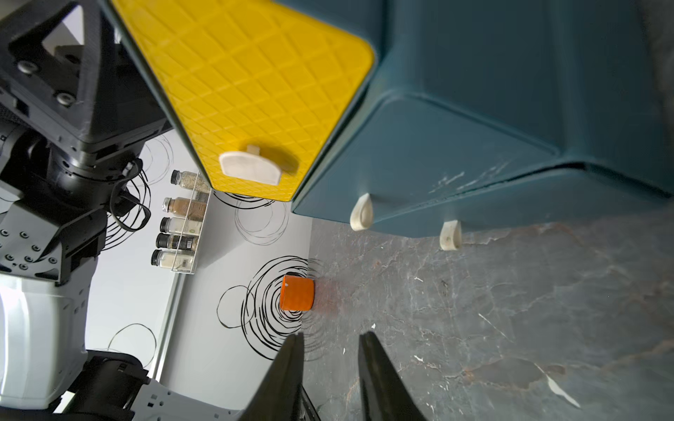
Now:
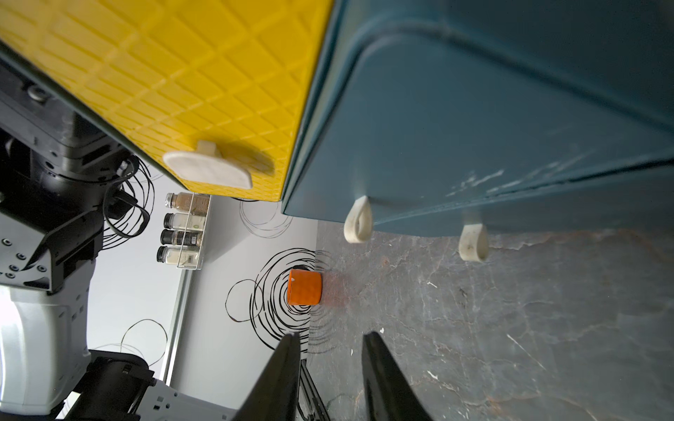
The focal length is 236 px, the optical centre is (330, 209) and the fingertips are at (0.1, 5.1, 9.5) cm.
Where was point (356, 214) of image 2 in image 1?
[360, 207]
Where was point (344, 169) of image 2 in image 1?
[354, 172]
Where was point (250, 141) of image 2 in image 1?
[288, 146]
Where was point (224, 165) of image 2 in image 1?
[266, 163]
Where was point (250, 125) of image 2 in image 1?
[293, 135]
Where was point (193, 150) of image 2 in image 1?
[243, 151]
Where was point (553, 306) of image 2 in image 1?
[511, 286]
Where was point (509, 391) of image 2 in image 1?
[480, 360]
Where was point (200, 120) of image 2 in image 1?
[258, 130]
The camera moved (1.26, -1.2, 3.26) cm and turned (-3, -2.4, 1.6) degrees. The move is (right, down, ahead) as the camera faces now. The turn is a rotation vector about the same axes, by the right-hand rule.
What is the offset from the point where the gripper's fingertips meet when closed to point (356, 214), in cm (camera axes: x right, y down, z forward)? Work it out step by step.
In image 1: (360, 207)
Lens distortion: small
Without the rotation = (360, 207) rotated by (3, 2.4, -1.6) degrees = (370, 194)
Shift in y = 194 - 214 = -20 px
Pixels from centre = 194 - 209 = -15 px
Depth = (focal length × move down - pixels from centre × move ahead) / shift = (236 × (-1.2) - (-15) × 3.26) / (-20) = (-283.2 - (-48.9)) / (-20) = -234.3 / (-20) = 11.7 cm
Right of the camera = (x - centre x) × depth / focal length = (356 - 330) × 11.7 / 236 = 1.3 cm
Down from the camera = (y - centre y) × depth / focal length = (214 - 209) × 11.7 / 236 = 0.2 cm
From the fingertips = (right, down, depth) - fingertips = (1.3, 0.2, 11.7) - (0.1, 5.1, 9.5) = (1.2, -4.9, 2.2) cm
Between the fingers? no
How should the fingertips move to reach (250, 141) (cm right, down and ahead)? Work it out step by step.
In image 1: (288, 146)
Lens distortion: small
Without the rotation = (288, 146) rotated by (3, 2.4, -1.6) degrees = (296, 134)
Shift in x = 296 - 250 = 46 px
Pixels from centre = 296 - 330 = -34 px
Depth = (focal length × move right - pixels from centre × move ahead) / shift = (236 × 1.26 - (-34) × 3.26) / 46 = (297.36 - (-110.84)) / 46 = 408.2 / 46 = 8.9 cm
Right of the camera ≈ -3.0 cm
Down from the camera ≈ -2.4 cm
From the fingertips = (right, down, depth) - fingertips = (-3.0, -2.4, 8.9) - (0.1, 5.1, 9.5) = (-3.1, -7.5, -0.6) cm
Between the fingers? no
